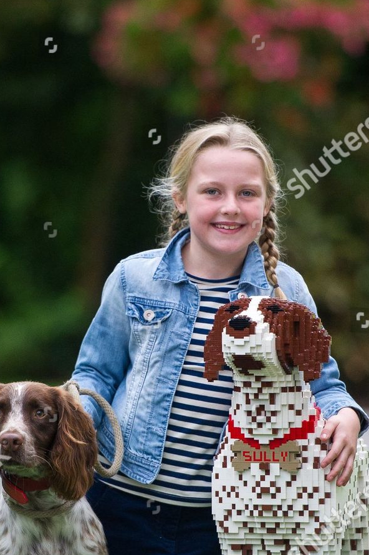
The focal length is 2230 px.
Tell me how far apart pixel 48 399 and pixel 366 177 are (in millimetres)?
21076

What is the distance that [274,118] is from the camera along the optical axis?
25.7 metres

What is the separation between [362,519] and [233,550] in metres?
0.49

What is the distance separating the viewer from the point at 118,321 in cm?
765

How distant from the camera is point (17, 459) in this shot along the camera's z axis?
6.53 metres

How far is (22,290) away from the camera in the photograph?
102 ft

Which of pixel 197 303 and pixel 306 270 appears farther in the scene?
pixel 306 270

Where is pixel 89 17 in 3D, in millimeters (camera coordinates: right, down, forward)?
(-1229, -3356, 28945)

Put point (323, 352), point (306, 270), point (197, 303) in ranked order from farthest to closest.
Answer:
point (306, 270)
point (197, 303)
point (323, 352)

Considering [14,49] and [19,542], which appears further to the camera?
[14,49]

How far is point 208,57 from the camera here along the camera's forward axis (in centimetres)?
2479

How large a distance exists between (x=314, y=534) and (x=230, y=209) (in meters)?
1.30

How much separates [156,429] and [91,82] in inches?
1013

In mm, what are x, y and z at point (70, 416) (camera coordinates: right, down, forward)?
(-347, 423, 6770)

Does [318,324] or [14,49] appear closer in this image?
[318,324]

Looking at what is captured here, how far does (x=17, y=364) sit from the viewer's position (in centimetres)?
2972

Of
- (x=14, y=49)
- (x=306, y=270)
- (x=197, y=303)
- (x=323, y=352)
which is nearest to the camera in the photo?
(x=323, y=352)

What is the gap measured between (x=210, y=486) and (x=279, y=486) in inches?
38.8

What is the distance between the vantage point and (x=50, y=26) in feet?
103

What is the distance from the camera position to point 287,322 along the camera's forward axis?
619 centimetres

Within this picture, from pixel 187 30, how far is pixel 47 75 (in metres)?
7.55

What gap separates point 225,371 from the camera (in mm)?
7217

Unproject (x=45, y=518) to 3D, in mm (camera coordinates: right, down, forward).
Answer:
(-427, 743, 6872)
